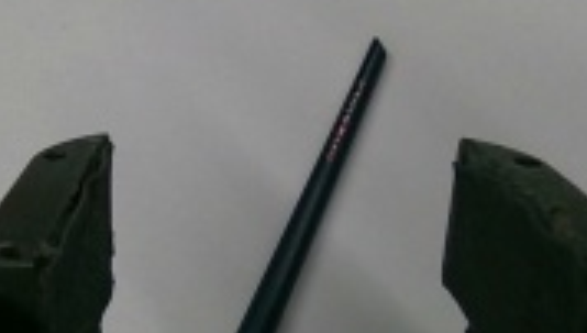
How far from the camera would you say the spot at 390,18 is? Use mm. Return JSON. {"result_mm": 197}
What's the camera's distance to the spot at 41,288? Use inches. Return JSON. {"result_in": 2.7}
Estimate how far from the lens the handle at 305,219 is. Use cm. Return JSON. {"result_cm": 17.5}
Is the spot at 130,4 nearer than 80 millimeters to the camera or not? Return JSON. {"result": false}
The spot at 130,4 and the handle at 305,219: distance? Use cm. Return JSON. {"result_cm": 8.4}
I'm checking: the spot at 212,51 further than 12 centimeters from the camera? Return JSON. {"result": true}
